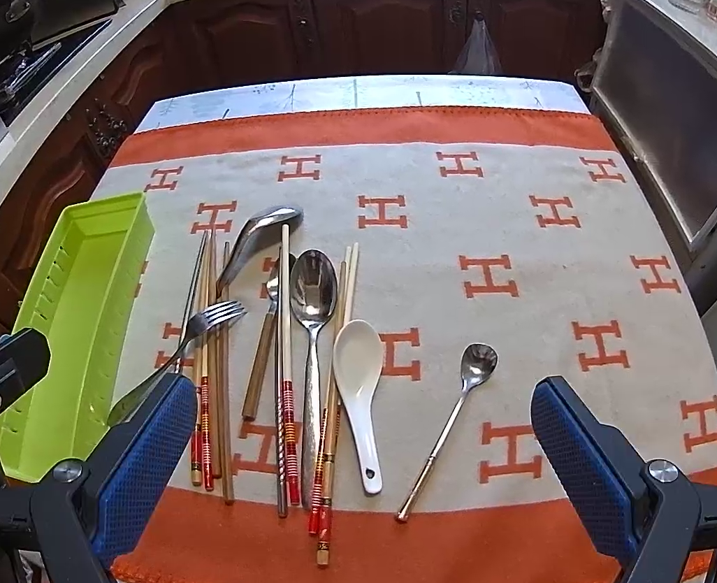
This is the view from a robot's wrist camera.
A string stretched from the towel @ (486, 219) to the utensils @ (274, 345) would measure 229 mm.
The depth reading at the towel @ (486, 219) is 398 mm.
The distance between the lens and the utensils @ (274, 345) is 341 mm.
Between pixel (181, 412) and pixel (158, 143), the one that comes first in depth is pixel (181, 412).
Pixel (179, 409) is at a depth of 106 mm.
